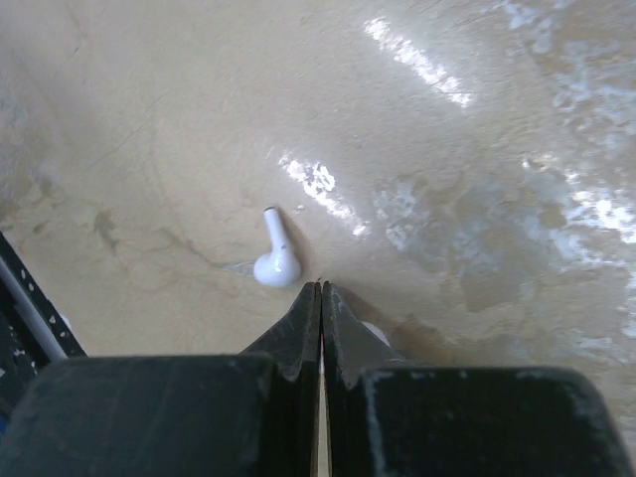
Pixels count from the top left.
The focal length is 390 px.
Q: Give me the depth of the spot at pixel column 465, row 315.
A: 13.3 centimeters
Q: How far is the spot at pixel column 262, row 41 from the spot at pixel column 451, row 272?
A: 11.7 centimeters
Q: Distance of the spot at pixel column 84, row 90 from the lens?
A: 20.4 centimeters
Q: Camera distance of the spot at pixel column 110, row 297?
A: 20.9 centimeters
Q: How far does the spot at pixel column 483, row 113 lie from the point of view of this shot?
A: 12.5 centimeters
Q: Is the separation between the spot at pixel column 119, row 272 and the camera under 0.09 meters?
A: Nope
